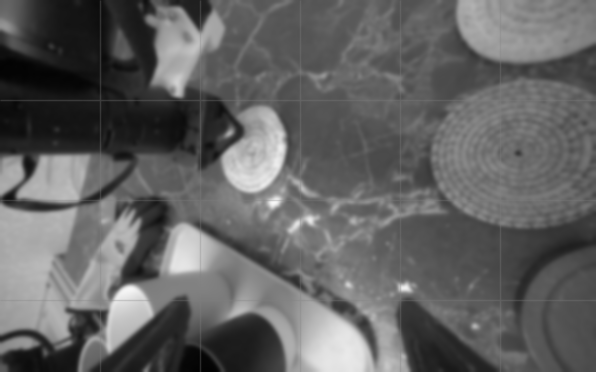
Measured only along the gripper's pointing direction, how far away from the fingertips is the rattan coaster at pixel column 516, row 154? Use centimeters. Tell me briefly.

Something like 9.1 centimetres.

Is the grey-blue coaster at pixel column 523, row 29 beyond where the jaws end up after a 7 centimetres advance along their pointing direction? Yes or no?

Yes

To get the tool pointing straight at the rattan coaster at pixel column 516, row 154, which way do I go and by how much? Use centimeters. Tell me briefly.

Shift it 17.5 centimetres to the right and 3.6 centimetres up.

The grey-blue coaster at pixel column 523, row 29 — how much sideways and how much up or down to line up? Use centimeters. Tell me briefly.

About 18.5 centimetres to the right and 11.7 centimetres up.

